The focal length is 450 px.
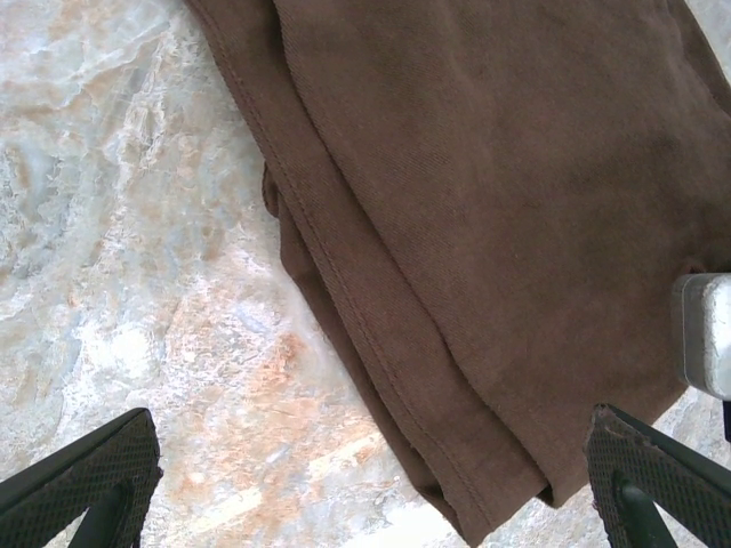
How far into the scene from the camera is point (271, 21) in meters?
0.207

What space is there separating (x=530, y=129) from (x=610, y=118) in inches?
1.84

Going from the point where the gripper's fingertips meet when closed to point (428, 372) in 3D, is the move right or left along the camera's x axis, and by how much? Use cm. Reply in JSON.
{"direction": "right", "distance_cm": 2.8}

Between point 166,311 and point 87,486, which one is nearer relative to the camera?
point 87,486

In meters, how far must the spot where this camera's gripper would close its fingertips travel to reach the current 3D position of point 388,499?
0.143

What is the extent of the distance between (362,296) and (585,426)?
125 millimetres

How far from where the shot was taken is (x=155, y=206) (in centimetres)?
20.8

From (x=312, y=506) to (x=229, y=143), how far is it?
0.585ft

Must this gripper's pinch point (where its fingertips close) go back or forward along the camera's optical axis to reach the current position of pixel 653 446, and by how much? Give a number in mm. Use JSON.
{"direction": "back", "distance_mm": 23}

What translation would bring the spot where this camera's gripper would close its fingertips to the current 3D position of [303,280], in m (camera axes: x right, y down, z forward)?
(-0.030, -0.032, 0.113)

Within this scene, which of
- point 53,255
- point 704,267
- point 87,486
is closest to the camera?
point 87,486

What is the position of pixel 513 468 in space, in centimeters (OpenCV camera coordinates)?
(6.8, 8.7, 20.3)

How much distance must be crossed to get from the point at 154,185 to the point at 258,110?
0.060m

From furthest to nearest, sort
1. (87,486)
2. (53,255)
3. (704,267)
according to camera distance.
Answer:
1. (704,267)
2. (53,255)
3. (87,486)

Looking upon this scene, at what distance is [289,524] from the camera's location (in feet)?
0.684

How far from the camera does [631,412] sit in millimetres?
221

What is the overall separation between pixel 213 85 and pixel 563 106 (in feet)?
0.584

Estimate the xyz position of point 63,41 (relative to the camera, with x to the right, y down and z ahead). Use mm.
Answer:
(-140, -110, 206)

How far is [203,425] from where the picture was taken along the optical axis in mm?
205

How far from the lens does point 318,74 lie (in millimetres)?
205

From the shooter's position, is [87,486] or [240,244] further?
[240,244]

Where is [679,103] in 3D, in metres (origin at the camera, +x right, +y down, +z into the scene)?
(0.173, -0.096, 0.243)

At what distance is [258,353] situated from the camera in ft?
0.694

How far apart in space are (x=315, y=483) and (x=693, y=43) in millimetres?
317

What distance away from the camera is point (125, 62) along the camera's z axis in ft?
0.689

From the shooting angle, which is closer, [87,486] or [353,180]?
[87,486]

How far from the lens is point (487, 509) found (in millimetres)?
196
